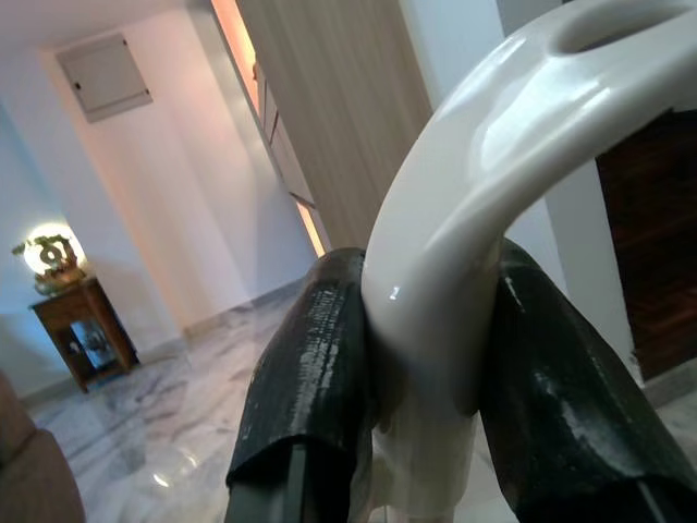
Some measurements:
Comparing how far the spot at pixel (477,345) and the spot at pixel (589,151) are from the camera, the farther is the spot at pixel (589,151).
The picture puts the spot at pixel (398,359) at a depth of 0.068 meters.
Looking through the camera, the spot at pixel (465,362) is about 0.068 meters away.
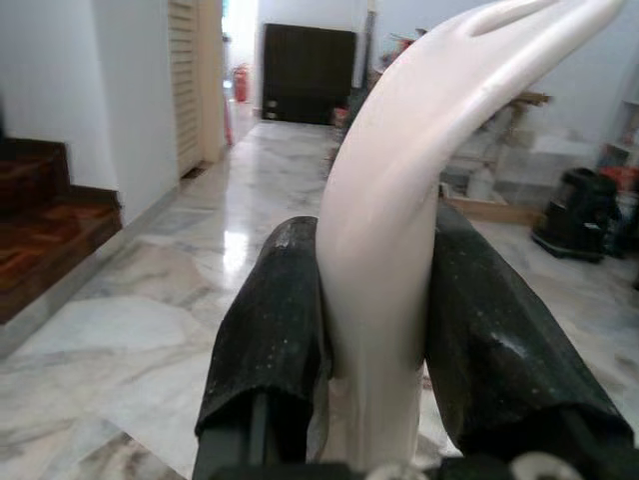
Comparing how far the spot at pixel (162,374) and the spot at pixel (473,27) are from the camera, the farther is the spot at pixel (162,374).
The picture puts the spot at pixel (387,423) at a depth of 0.084 meters.
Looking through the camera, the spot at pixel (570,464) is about 0.069 meters away.
